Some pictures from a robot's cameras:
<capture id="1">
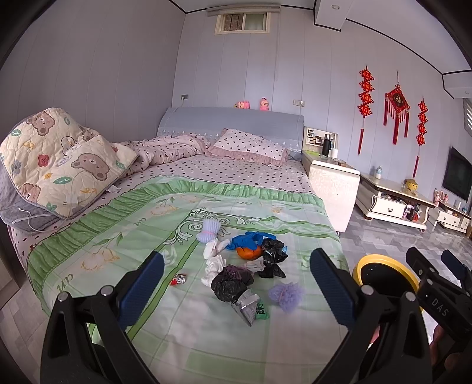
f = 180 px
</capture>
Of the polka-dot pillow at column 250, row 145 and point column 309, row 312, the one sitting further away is the polka-dot pillow at column 250, row 145.
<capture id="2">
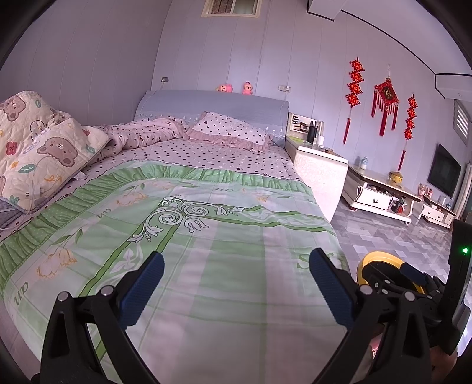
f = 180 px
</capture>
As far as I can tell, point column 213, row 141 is 166 cm from the camera.
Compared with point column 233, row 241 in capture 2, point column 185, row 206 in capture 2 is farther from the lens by 12 cm.
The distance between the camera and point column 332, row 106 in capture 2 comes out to 198 cm.
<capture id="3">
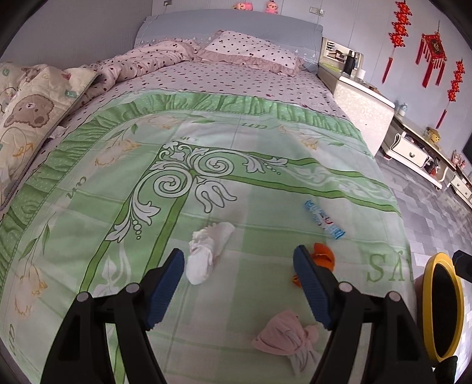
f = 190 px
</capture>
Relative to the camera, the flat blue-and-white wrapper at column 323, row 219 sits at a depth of 27 cm.
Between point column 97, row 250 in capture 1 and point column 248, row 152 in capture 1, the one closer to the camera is point column 97, row 250 in capture 1.
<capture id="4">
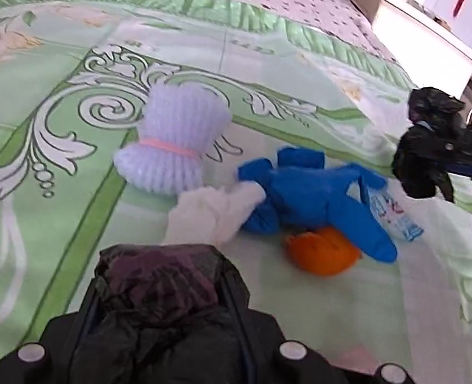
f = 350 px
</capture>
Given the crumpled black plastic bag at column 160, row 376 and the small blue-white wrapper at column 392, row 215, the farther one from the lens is the small blue-white wrapper.
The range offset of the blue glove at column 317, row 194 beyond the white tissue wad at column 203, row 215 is 3 cm.
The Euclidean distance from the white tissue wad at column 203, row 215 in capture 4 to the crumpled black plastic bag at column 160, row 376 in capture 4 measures 12 cm.
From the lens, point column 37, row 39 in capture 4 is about 33 cm away.
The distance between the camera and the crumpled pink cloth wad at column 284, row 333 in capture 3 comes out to 13 cm.
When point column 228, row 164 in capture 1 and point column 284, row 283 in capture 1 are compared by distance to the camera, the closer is point column 284, row 283 in capture 1.
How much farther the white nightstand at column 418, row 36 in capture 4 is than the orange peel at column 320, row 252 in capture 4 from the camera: 81 cm.
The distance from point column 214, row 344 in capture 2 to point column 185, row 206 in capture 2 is 42 cm.
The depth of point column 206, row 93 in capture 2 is 201 cm.
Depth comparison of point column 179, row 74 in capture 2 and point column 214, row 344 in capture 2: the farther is point column 179, row 74 in capture 2.
